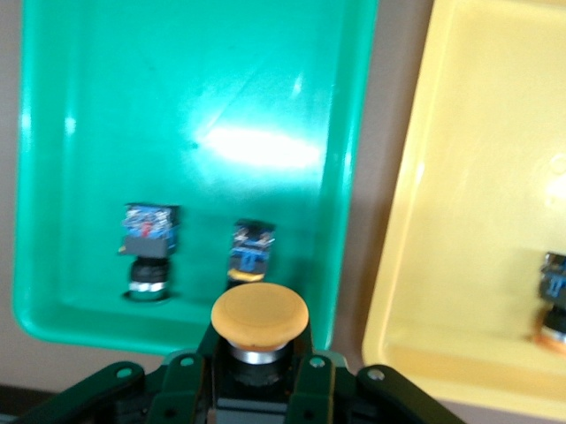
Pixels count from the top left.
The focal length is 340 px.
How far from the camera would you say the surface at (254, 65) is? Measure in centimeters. The surface at (254, 65) sits about 26.7 cm away.
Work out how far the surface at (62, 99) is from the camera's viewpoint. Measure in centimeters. Roughly 26.9 cm from the viewpoint.
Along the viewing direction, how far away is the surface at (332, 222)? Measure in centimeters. It's roughly 26.3 cm from the lens.
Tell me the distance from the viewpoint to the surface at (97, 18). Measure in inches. The surface at (97, 18) sits about 10.4 in away.
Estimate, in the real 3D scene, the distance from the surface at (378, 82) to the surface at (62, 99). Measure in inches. It's about 9.8 in.
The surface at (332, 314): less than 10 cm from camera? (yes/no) No
